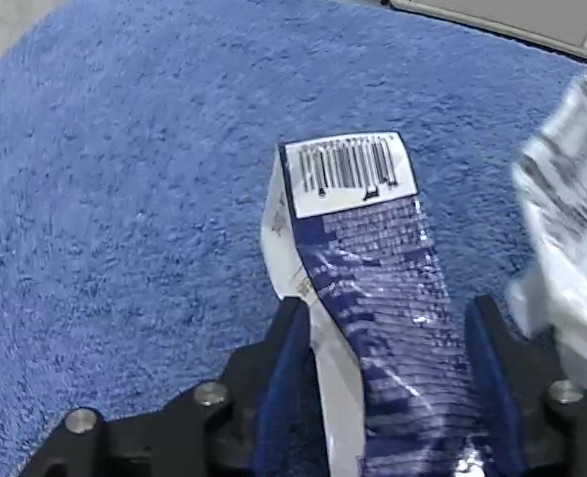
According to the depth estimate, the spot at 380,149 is 13 cm from the camera.
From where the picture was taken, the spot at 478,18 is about 108 cm away.
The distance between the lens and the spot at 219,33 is 25 cm.
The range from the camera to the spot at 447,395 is 10 cm.
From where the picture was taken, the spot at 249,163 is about 19 cm away.
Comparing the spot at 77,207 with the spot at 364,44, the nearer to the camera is the spot at 77,207.
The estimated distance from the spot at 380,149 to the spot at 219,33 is 17 cm.
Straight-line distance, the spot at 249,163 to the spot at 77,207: 8 cm.
